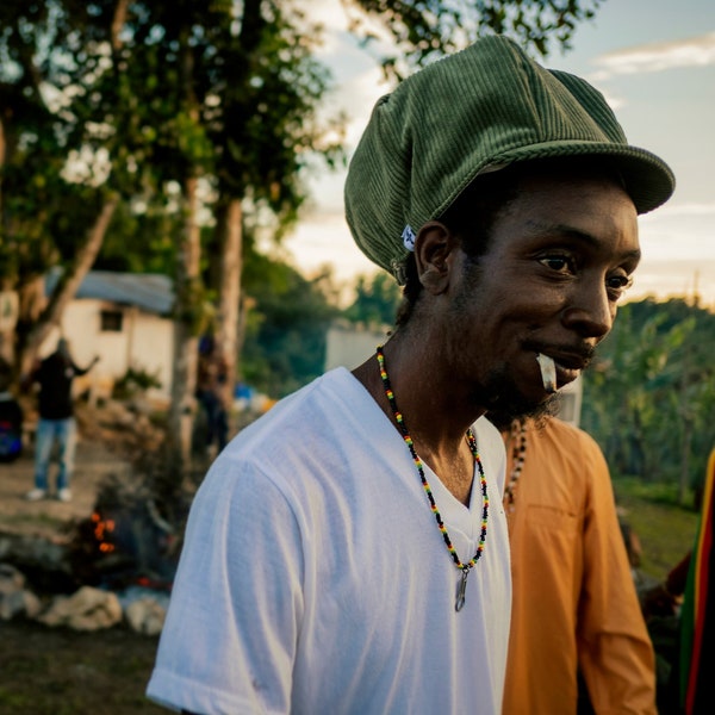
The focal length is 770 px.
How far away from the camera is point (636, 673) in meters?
2.04

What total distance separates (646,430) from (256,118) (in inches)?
504

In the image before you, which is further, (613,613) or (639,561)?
(639,561)

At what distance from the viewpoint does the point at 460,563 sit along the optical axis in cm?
130

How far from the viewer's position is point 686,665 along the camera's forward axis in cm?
254

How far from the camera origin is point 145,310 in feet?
90.2

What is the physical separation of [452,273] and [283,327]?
41.7m

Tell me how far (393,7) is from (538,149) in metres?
3.64

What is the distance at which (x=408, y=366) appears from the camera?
1394mm

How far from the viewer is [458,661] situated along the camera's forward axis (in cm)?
127

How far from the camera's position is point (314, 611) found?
1.10 meters

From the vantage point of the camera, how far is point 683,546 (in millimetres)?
11203

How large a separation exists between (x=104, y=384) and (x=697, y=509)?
16706mm

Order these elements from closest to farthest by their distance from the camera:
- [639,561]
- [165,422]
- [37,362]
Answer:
[639,561], [37,362], [165,422]

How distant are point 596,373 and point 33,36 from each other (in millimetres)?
12166

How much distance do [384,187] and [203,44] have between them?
29.3ft

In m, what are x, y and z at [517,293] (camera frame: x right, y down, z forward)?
(0.26, -0.10, 1.23)

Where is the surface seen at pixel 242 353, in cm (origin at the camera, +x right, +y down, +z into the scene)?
(-557, -20, 3703)

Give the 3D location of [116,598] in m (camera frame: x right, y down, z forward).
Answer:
(-1.89, 1.89, 5.98)

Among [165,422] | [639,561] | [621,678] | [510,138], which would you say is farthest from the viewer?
[165,422]

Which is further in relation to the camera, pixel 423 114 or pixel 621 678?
pixel 621 678

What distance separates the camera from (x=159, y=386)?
23.5m

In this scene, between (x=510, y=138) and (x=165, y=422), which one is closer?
(x=510, y=138)
